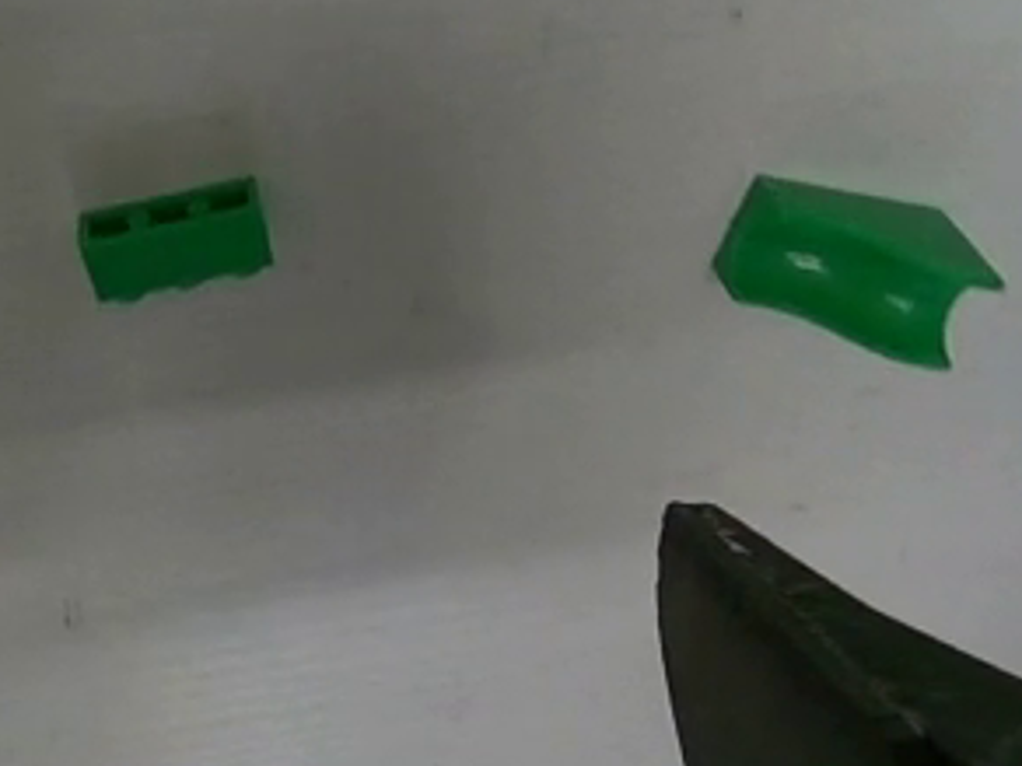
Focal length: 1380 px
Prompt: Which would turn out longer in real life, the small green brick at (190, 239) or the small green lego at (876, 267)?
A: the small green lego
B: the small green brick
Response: A

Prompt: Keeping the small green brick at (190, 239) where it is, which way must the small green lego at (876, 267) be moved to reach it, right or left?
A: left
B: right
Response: A

